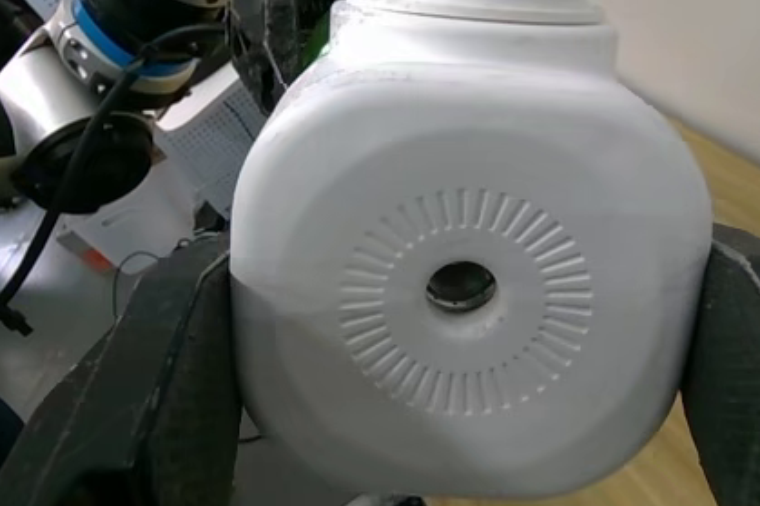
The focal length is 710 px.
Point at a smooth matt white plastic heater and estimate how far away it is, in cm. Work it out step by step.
Location: (470, 238)
Edges: (239, 189), (710, 209)
Span in pixels = sqrt((710 - 239)^2 + (209 - 189)^2) = 471 px
Real span: about 5.6 cm
Distance = focal length * real span / span in pixels = 710 * 5.6 / 471 = 8.4 cm
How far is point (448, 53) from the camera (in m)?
0.081
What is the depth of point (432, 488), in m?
0.089
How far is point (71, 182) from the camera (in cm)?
32.4
